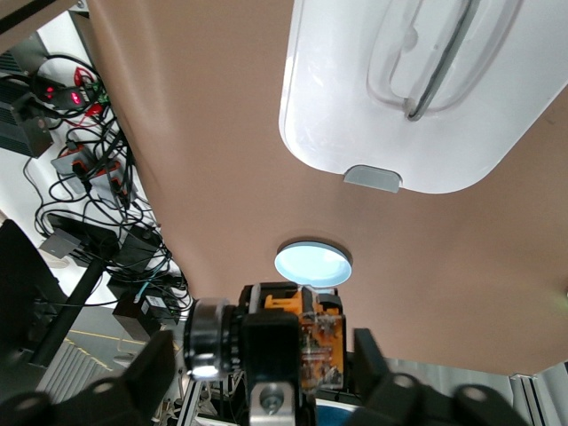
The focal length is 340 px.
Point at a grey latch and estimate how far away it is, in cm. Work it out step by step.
Pixel: (372, 177)
Opposite edges: (346, 172), (401, 183)
Size in pixels = √((401 − 346)² + (183 − 172)²) = 56 px
Actual size ≈ 6.5 cm
Distance from the camera = focal length × actual size ÷ size in pixels = 340 × 6.5 ÷ 56 = 39.5 cm
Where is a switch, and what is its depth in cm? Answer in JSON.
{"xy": [307, 342], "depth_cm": 15.9}
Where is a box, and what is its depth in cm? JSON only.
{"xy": [426, 107], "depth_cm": 28.3}
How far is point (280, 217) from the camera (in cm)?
73.4
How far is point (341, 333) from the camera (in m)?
0.166
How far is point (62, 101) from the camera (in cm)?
57.2
